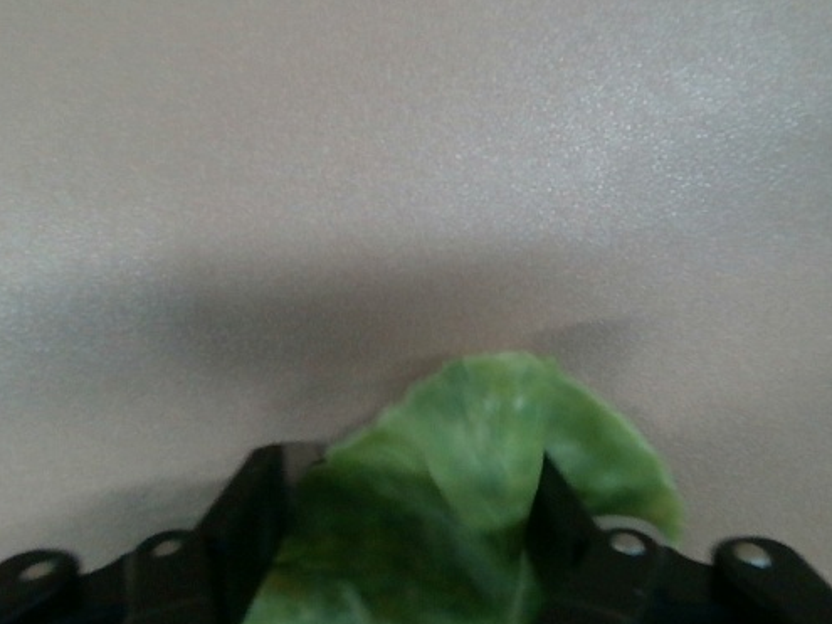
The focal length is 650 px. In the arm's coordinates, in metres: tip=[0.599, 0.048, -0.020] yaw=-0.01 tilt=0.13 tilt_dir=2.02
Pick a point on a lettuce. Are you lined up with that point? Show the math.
Lettuce: pixel (476, 478)
Where the gripper would land: (403, 471)
Error right in the image: about 0.019 m
Error up in the image: about 0.010 m
Image right, in the arm's axes = (cos(yaw), sin(yaw)) = (cos(-0.01), sin(-0.01)) = (1.000, -0.010)
Image up, in the arm's axes = (-sin(yaw), cos(yaw)) = (0.010, 1.000)
Move = error right * image right + error up * image up = 0.019 * (1.000, -0.010) + 0.010 * (0.010, 1.000) = (0.019, 0.010) m
Target = tip + move = (0.599, 0.048) + (0.019, 0.010) = (0.618, 0.058) m
Distance to move = sqrt(0.019^2 + 0.010^2) = 0.021 m
Lined up (within 0.02 m)? 0.021 >= 0.02, so no
